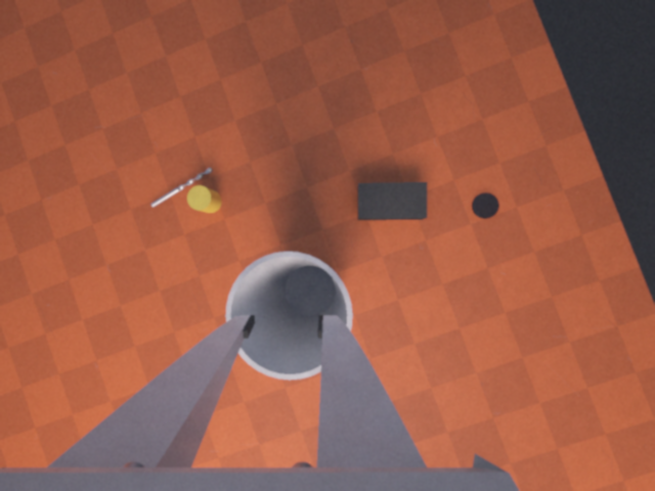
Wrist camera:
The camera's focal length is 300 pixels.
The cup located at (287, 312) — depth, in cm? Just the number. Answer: 25.9
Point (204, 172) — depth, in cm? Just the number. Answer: 28.1
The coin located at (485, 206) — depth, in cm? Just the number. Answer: 26.3
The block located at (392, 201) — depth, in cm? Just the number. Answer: 25.3
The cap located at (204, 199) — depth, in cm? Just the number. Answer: 26.1
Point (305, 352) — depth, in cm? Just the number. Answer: 20.1
